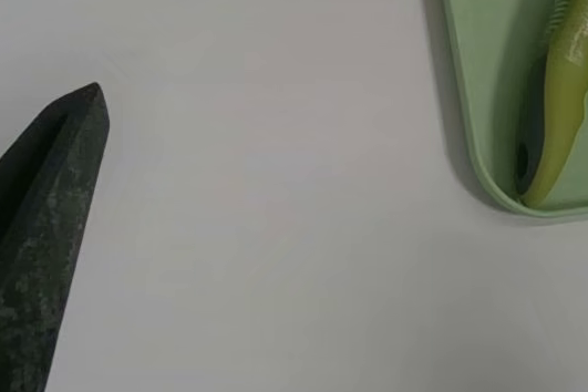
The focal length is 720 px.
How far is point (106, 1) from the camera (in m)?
0.32
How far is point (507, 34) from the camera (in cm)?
35.4
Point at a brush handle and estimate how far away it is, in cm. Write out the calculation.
Pixel: (554, 113)
Opposite edges: (532, 78), (587, 94)
Apparent size = √((587 - 532)² + (94 - 78)²) = 57 px
Actual size ≈ 2.6 cm
Depth = focal length · actual size / apparent size = 720 · 2.6 / 57 = 32.8 cm
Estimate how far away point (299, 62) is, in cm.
33.1
